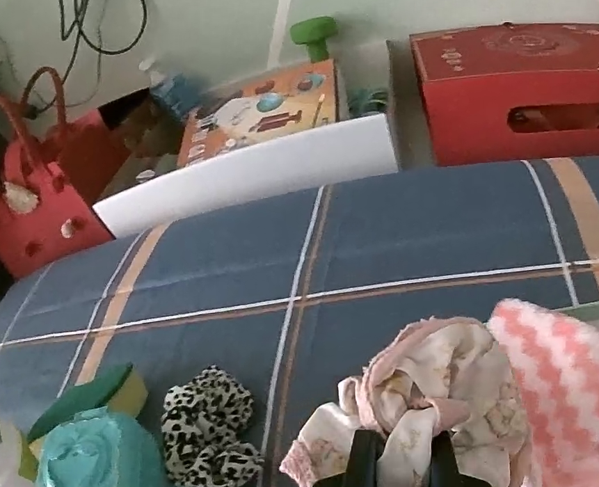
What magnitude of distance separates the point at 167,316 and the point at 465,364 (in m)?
0.310

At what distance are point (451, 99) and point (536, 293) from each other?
11.01 inches

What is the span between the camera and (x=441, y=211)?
342 mm

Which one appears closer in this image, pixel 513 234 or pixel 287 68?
pixel 513 234

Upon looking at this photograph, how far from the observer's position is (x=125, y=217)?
0.560m

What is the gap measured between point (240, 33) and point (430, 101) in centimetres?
40.1

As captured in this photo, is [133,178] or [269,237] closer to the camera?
[269,237]

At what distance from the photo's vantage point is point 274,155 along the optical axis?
0.470 m

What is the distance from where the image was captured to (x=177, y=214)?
1.758 feet

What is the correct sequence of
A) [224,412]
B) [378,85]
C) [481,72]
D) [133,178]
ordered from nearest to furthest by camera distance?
1. [224,412]
2. [481,72]
3. [133,178]
4. [378,85]

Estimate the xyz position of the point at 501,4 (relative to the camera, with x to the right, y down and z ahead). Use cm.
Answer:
(29.3, -41.2, 56.9)

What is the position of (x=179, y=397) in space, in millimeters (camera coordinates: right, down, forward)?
(-76, 88, 241)

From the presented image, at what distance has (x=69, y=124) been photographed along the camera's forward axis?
61.5cm

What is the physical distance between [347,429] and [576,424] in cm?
10.0

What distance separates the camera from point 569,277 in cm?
24.8

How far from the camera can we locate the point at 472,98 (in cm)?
44.0

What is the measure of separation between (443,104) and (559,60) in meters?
0.167

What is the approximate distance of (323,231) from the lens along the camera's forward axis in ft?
1.226

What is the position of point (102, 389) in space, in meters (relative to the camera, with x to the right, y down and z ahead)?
(-0.144, 0.093, 0.269)

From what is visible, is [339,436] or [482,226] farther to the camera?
[482,226]

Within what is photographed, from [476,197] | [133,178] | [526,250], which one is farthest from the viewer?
[133,178]

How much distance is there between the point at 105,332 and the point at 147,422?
5.29 inches

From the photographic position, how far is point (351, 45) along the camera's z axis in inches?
26.42
